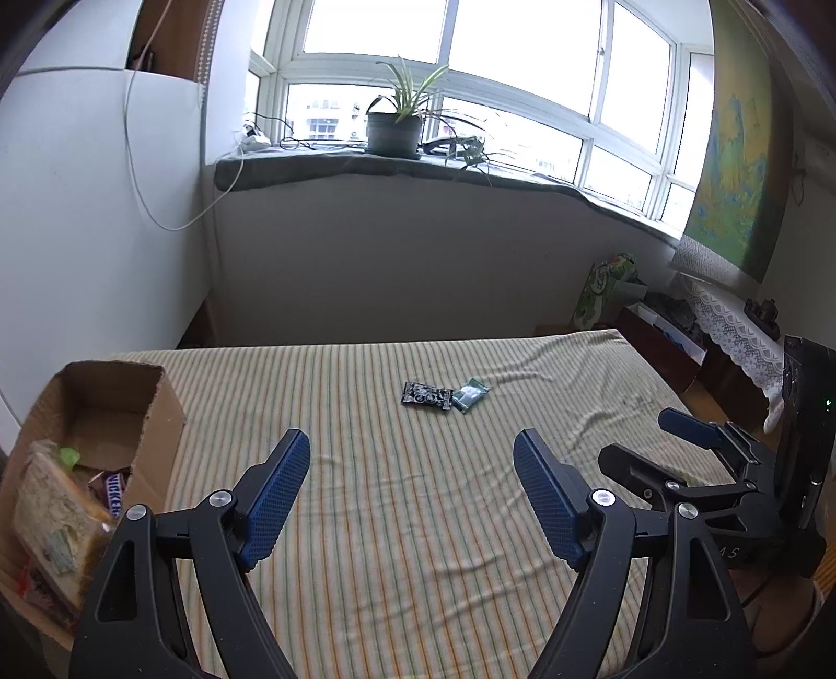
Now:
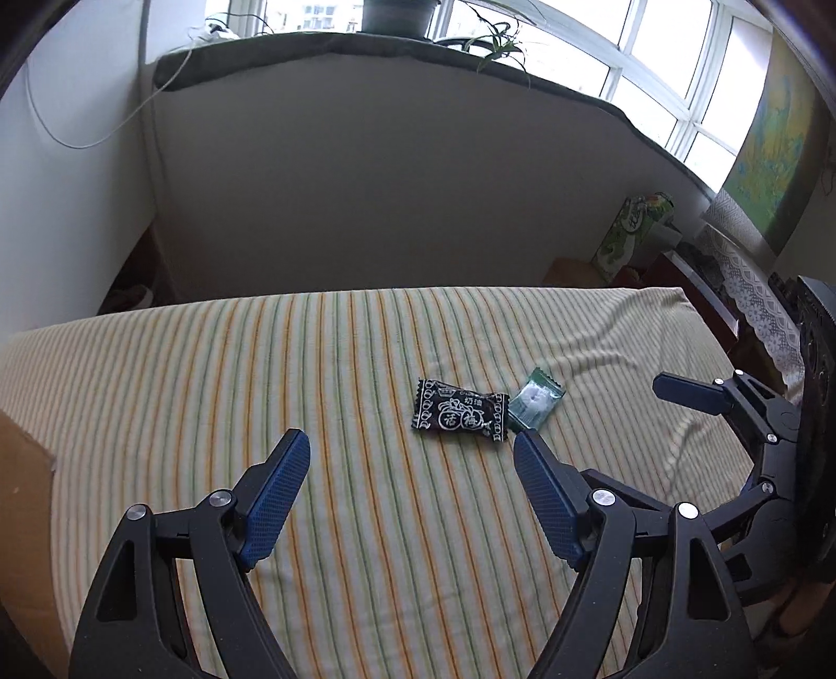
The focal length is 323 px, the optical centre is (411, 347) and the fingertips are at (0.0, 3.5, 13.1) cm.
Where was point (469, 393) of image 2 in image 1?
[430, 388]
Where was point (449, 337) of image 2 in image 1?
[422, 365]
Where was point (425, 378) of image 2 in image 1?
[409, 381]
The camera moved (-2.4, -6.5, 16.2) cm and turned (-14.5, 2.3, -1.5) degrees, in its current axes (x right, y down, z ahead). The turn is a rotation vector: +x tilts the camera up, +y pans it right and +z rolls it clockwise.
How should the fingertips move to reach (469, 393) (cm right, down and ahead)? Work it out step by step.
Same point in image 1: (430, 388)
Lens distortion: small
Corrected for the turn = (430, 388) rotated by (14.5, -2.3, 1.5) degrees = (417, 306)
Shift in y = 306 - 393 = -87 px
Pixels from centre = 306 - 347 = -41 px
Depth = (focal length * move down - pixels from centre * move ahead) / shift = (323 * (-6.5) - (-41) * 16.2) / (-87) = (-2099.5 - (-664.2)) / (-87) = -1435.3 / (-87) = 16.5 cm
Right of the camera = (x - centre x) * depth / focal length = (469 - 411) * 16.5 / 323 = 3.0 cm
Down from the camera = (y - centre y) * depth / focal length = (393 - 347) * 16.5 / 323 = 2.3 cm
From the fingertips = (right, down, depth) - fingertips = (3.0, 2.3, 16.5) - (0.0, 3.5, 13.1) = (3.0, -1.2, 3.4) cm
Would the fingertips close on that exact spot? no
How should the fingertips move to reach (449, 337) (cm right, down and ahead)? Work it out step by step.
Same point in image 1: (422, 365)
Lens distortion: small
Corrected for the turn = (422, 365) rotated by (14.5, -2.3, 1.5) degrees = (410, 283)
Shift in y = 283 - 337 = -54 px
Pixels from centre = 283 - 347 = -64 px
Depth = (focal length * move down - pixels from centre * move ahead) / shift = (323 * (-6.5) - (-64) * 16.2) / (-54) = (-2099.5 - (-1036.8)) / (-54) = -1062.7 / (-54) = 19.7 cm
Right of the camera = (x - centre x) * depth / focal length = (449 - 411) * 19.7 / 323 = 2.3 cm
Down from the camera = (y - centre y) * depth / focal length = (337 - 347) * 19.7 / 323 = -0.6 cm
From the fingertips = (right, down, depth) - fingertips = (2.3, -0.6, 19.7) - (0.0, 3.5, 13.1) = (2.3, -4.1, 6.6) cm
Would the fingertips close on that exact spot? no
